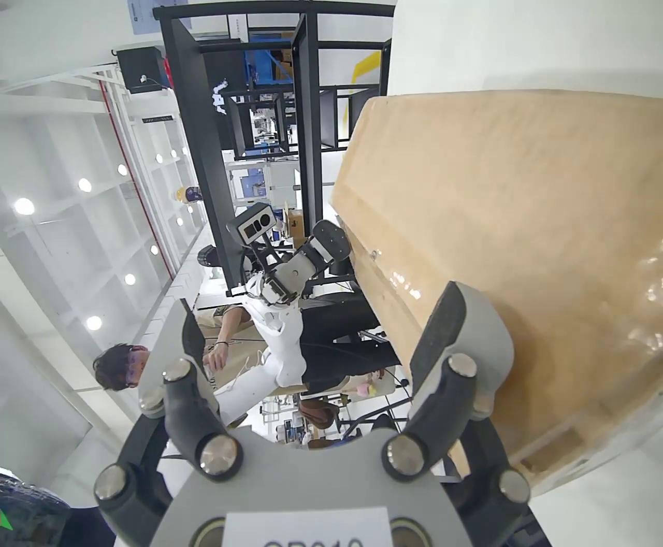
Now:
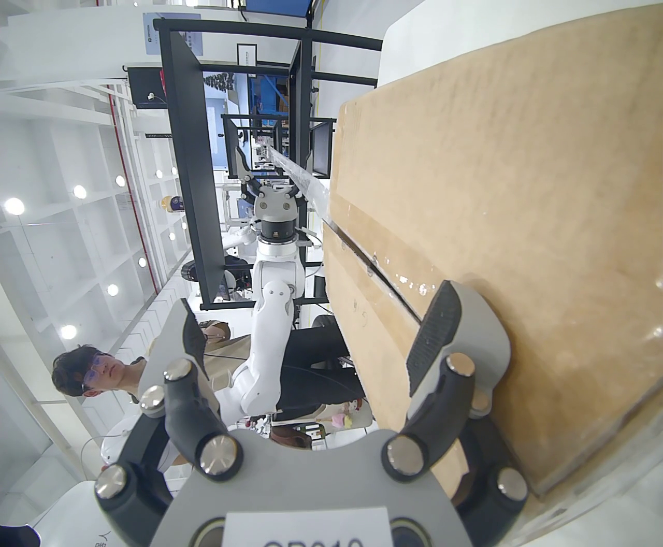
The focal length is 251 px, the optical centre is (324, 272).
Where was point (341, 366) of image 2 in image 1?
[360, 340]
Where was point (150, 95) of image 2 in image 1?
[142, 78]
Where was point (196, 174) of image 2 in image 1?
[209, 164]
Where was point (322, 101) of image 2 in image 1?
[323, 68]
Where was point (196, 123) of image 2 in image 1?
[202, 110]
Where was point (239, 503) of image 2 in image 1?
on the gripper
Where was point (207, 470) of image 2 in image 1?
on the gripper
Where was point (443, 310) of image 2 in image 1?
on the gripper
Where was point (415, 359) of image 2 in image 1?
on the gripper
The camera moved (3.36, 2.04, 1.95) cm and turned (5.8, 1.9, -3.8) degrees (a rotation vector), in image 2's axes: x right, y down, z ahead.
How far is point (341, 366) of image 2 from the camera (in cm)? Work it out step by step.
Same point in image 1: (360, 340)
Lens distortion: small
Corrected for the turn = (360, 340) rotated by (-5.8, -1.9, 3.8) degrees = (347, 370)
Disparity in x = 347 - 341 = 6 px, too small to triangulate
Depth by eye ~ 99.2 cm
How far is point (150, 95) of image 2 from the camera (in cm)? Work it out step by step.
Same point in image 1: (142, 78)
Lens distortion: too large to triangulate
Depth by eye ~ 316.4 cm
